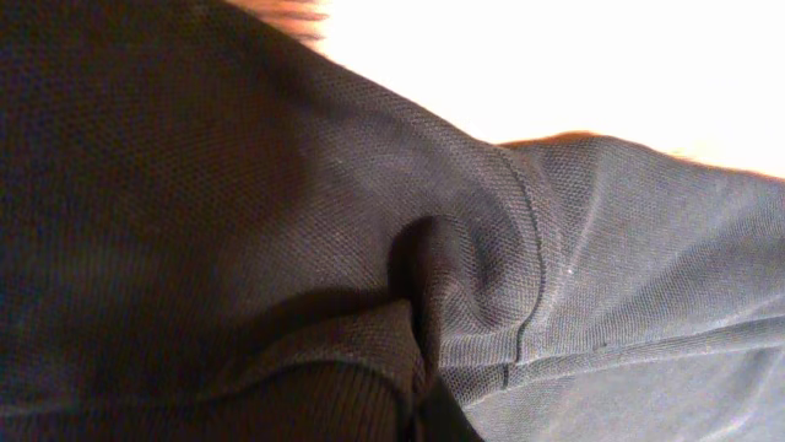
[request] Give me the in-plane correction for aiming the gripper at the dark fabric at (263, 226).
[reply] Left: 0.025 m, up: 0.037 m
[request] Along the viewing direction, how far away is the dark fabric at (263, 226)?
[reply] 0.079 m
